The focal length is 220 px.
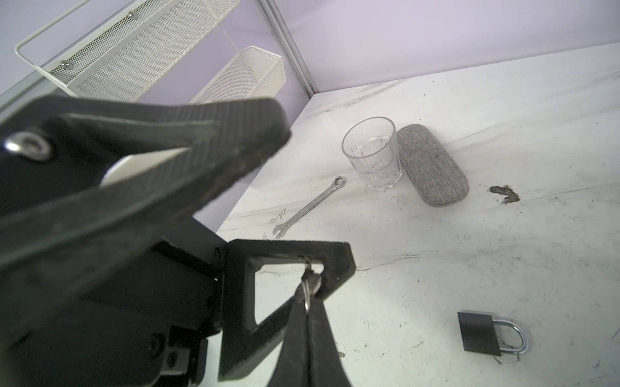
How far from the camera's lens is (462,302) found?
0.781 ft

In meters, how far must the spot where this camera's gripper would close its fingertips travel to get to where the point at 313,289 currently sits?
0.010

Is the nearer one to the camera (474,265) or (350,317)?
(474,265)

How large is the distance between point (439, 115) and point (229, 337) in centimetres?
45.4

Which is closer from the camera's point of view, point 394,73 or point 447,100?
point 447,100

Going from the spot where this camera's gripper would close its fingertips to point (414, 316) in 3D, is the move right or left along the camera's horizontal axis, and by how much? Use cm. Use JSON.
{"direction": "right", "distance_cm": 12.7}

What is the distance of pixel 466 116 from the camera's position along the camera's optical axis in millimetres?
372

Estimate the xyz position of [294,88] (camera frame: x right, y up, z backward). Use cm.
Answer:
(-4.0, 30.6, -72.1)

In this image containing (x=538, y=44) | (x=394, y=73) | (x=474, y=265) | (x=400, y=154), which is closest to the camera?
(x=474, y=265)

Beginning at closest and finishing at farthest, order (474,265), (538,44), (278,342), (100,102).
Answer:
(100,102), (278,342), (474,265), (538,44)

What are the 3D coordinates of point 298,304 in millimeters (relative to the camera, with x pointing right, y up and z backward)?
(-3, -44, -88)

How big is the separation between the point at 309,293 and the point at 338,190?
0.335m

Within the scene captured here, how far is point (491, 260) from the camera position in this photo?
245 mm

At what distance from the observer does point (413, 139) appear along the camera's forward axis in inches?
13.96

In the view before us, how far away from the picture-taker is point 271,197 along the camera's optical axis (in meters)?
0.525

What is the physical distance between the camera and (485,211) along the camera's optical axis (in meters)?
0.276

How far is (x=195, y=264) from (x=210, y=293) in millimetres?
19

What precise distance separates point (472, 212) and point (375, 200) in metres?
0.131

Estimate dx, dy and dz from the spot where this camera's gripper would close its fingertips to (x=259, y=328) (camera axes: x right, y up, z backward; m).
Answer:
(-0.021, -0.013, -0.010)

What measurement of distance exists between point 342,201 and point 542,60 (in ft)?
1.292

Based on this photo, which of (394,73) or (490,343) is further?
(394,73)

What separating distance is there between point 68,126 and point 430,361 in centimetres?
31.4

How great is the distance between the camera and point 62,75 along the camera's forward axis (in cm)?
35.5

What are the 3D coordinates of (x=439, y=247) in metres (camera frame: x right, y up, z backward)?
(0.172, -0.073, -0.279)

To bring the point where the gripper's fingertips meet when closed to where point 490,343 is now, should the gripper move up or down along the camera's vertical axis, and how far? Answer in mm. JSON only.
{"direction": "down", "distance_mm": 85}

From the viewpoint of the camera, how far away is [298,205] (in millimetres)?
460

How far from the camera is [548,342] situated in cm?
19.3
